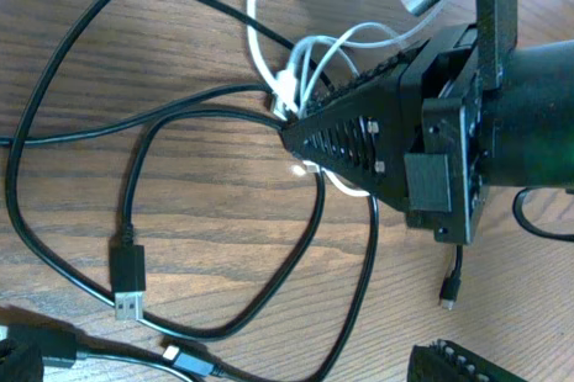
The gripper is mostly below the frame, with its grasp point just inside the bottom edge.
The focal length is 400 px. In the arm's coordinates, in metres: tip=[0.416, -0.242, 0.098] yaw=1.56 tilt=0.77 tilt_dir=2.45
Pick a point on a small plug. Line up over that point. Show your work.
Small plug: at (183, 361)
Spot straight below the gripper: (108, 316)
Gap right in the picture ~ 0.037 m
Gap up in the picture ~ -0.024 m
Picture right, in the arm's axes = (cos(yaw), sin(yaw)) = (cos(1.56), sin(1.56)) = (0.011, 1.000)
Picture up, in the arm's axes = (-sin(yaw), cos(yaw)) = (-1.000, 0.011)
Move = gap right * picture right + gap up * picture up = 0.037 * (0.011, 1.000) + (-0.024) * (-1.000, 0.011) = (0.024, 0.037) m
Goal = tip + move = (0.416, -0.242) + (0.024, 0.037) = (0.440, -0.205) m
Distance to move = sqrt(0.024**2 + 0.037**2) = 0.044 m
Already lined up (within 0.02 m)? 0.044 >= 0.02, so no
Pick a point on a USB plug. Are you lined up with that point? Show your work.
USB plug: at (125, 274)
Spot straight below the gripper: (108, 316)
Gap right in the picture ~ 0.005 m
Gap up in the picture ~ 0.020 m
Picture right, in the arm's axes = (cos(yaw), sin(yaw)) = (cos(1.56), sin(1.56)) = (0.011, 1.000)
Picture up, in the arm's axes = (-sin(yaw), cos(yaw)) = (-1.000, 0.011)
Move = gap right * picture right + gap up * picture up = 0.005 * (0.011, 1.000) + 0.020 * (-1.000, 0.011) = (-0.020, 0.005) m
Goal = tip + move = (0.416, -0.242) + (-0.020, 0.005) = (0.396, -0.237) m
Distance to move = sqrt((-0.020)**2 + 0.005**2) = 0.021 m
Lined up (within 0.02 m)? 0.021 >= 0.02, so no
